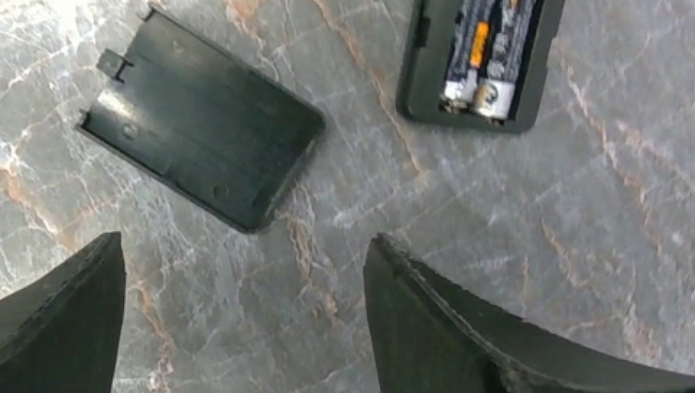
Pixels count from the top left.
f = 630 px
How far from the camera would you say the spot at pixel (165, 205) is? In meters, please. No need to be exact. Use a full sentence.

The spot at pixel (165, 205) is at a depth of 0.17 m.

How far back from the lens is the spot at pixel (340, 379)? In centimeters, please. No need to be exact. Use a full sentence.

The distance between the lens and the spot at pixel (340, 379) is 18 cm.

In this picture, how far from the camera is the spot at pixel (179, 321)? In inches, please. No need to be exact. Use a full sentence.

The spot at pixel (179, 321) sits 7 in from the camera.

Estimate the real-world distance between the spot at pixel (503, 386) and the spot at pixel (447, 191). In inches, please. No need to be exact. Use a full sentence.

The distance separating the spot at pixel (503, 386) and the spot at pixel (447, 191) is roughly 4 in.

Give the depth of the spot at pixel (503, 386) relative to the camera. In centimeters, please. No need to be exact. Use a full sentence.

The distance between the lens and the spot at pixel (503, 386) is 7 cm.

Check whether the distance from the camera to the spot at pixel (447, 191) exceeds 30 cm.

Nope

